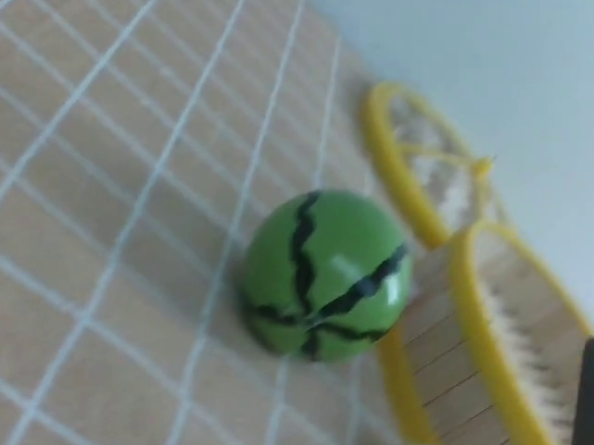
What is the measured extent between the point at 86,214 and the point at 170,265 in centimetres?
4.3

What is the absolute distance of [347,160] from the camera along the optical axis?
0.598 metres

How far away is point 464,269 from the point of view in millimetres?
456

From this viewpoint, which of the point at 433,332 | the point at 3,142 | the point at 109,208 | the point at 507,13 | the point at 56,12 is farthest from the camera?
the point at 507,13

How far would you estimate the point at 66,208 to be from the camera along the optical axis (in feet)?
1.076

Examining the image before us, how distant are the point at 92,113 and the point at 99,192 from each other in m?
0.047

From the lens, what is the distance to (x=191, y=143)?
0.431 meters

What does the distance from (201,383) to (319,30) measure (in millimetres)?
458

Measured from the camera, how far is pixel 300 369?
1.290ft

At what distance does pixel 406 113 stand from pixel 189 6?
230 millimetres

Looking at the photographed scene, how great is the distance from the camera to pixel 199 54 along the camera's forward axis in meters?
0.500

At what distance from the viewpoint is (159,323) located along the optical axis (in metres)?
0.332

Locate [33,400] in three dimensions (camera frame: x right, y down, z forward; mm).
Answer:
(-79, 53, 266)

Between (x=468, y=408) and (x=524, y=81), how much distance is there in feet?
1.376

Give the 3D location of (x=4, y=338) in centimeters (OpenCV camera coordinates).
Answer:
(-8.9, 3.5, 27.1)

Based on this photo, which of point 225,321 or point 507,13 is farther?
point 507,13

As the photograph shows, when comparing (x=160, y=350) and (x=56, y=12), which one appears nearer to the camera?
(x=160, y=350)

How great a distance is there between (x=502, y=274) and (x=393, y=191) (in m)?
0.102

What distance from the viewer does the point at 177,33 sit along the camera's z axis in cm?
49.2

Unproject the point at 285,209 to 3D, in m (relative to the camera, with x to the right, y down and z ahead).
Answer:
(-0.005, -0.006, 0.365)

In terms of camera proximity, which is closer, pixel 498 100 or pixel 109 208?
pixel 109 208

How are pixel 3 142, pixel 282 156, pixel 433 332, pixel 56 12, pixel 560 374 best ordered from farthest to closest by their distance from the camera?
pixel 560 374 → pixel 282 156 → pixel 433 332 → pixel 56 12 → pixel 3 142

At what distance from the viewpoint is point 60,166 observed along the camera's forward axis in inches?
13.36
